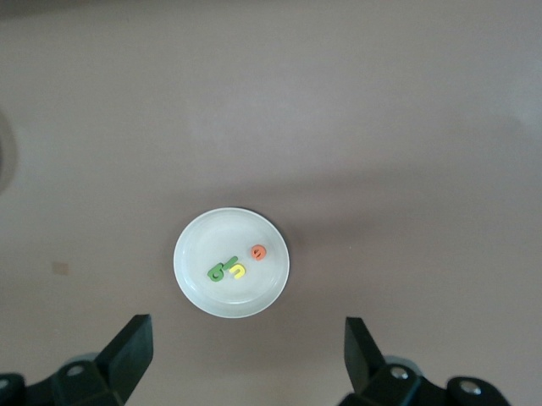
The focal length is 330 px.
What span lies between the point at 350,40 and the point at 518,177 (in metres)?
0.365

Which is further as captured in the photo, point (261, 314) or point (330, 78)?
point (261, 314)

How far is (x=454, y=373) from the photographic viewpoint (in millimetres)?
607

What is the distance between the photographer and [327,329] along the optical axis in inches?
23.68

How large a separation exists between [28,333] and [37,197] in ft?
0.882

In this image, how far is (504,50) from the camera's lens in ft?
1.690

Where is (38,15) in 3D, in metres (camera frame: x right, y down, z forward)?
(-0.377, -0.304, 0.524)

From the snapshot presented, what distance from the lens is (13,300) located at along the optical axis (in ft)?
1.998

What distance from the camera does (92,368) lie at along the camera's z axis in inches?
4.31

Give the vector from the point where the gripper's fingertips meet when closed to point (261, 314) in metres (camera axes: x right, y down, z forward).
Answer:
(-0.011, 0.142, 0.438)

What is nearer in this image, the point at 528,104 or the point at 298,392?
the point at 528,104

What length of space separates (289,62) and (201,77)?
0.144m

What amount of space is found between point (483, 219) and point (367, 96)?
293 mm

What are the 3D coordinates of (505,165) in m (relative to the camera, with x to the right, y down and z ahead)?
(0.390, -0.066, 0.546)

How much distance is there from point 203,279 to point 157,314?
0.117 meters

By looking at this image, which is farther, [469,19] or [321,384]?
[321,384]

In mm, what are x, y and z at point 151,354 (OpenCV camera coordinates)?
(-56, 69, 149)

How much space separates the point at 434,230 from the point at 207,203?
15.64 inches

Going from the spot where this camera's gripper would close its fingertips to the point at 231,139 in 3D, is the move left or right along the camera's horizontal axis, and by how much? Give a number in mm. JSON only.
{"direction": "left", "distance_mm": 59}

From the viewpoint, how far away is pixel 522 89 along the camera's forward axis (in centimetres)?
52.4

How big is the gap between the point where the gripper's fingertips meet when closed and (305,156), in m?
0.417

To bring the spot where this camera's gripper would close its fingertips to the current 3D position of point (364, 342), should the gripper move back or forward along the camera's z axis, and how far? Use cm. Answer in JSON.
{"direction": "back", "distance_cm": 4.1}

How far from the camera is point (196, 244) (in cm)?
57.4

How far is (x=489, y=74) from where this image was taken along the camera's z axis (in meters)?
0.522

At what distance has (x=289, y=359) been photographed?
24.17 inches
